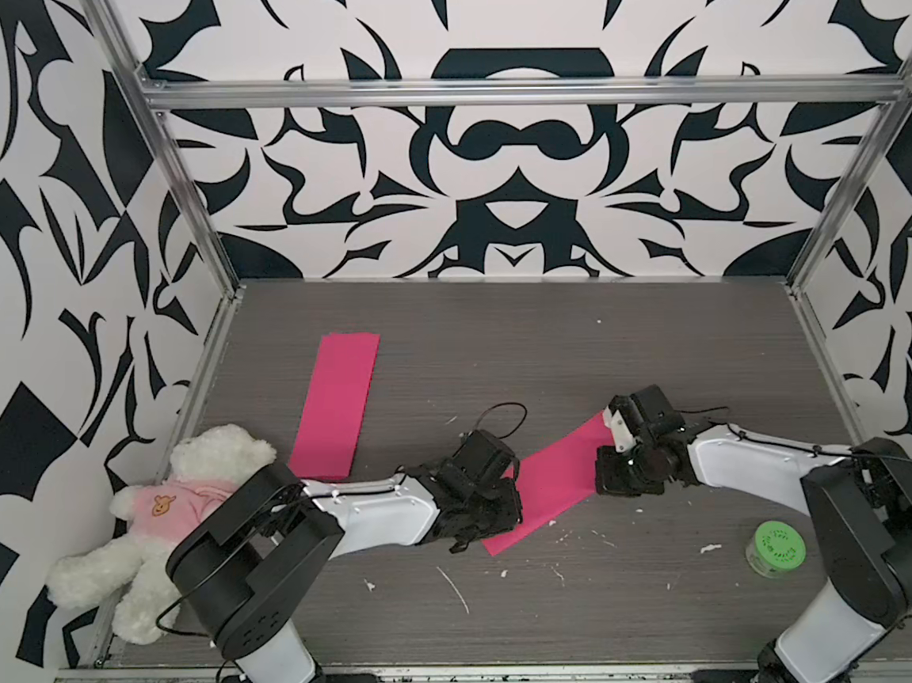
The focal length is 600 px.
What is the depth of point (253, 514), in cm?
48.6
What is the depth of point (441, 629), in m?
0.812
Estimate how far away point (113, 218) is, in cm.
91.0
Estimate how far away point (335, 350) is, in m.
1.108
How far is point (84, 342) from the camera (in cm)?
83.9
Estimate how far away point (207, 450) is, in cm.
87.3
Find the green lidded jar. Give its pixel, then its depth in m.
(769, 552), 0.836 m
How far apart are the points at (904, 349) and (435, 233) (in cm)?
83.6
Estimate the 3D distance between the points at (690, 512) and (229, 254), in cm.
98.8
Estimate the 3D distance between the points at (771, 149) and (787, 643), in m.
0.794
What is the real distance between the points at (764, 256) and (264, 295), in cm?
102.6
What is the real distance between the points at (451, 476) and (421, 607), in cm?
23.8
